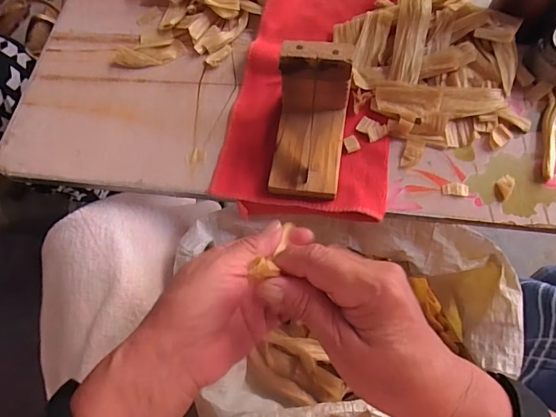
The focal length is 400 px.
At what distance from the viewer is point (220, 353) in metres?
0.254

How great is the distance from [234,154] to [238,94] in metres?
0.071

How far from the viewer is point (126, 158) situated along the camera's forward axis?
0.396 m

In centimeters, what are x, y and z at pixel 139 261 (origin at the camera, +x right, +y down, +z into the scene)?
(-12.7, 4.8, 37.4)

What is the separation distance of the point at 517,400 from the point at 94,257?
13.37 inches

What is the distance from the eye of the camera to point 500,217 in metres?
0.345

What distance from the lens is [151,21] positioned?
0.462 m

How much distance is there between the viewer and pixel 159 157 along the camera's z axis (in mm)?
394

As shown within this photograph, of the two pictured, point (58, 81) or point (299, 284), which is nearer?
point (299, 284)

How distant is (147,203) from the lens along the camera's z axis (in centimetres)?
41.2

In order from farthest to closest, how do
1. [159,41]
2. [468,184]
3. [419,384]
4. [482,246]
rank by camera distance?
[159,41] → [482,246] → [468,184] → [419,384]

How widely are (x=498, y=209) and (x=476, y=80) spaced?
5.13 inches

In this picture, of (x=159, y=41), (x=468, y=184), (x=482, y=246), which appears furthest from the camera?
(x=159, y=41)

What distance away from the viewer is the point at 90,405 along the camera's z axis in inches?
9.00

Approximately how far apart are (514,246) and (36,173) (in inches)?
32.40

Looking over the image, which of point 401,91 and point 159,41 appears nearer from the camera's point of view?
point 401,91

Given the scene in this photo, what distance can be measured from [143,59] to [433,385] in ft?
1.324

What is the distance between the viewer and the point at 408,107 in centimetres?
37.4

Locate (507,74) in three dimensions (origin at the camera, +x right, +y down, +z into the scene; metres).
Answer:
(0.223, -0.130, 0.383)

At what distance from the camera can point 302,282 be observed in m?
0.230

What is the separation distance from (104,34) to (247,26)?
163mm

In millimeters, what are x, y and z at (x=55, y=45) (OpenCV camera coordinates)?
(-246, -180, 456)

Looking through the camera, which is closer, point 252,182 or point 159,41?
point 252,182
